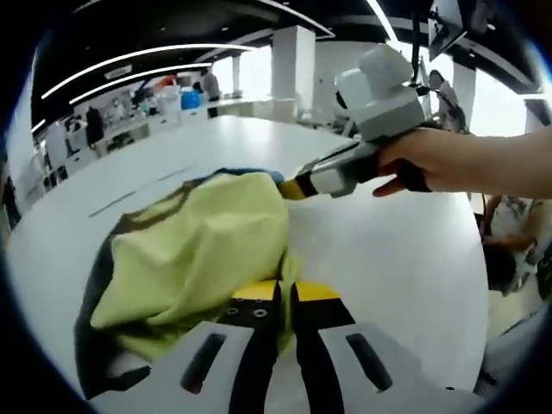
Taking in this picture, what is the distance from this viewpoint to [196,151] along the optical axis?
1.421ft

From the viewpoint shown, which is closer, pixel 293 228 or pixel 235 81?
pixel 293 228

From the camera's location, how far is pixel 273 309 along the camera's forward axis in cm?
7.6

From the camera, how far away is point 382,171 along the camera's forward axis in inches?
6.17

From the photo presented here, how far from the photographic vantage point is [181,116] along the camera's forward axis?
180.1cm

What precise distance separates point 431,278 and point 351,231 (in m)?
0.116

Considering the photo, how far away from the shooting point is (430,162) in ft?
0.341

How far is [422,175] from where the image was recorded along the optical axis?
129mm

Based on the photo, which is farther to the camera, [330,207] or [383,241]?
[330,207]

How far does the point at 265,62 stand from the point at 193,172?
5.313 m

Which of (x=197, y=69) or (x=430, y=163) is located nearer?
(x=430, y=163)

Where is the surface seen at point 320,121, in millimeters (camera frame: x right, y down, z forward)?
(697, -1569, 3193)

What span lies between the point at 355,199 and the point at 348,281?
5.71 inches

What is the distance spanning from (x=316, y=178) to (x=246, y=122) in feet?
2.336

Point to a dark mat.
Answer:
[90,345]

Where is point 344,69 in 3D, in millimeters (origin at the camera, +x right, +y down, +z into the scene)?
(1427, -3152, 3278)

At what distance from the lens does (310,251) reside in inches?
6.97

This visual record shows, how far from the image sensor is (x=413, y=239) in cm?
19.0
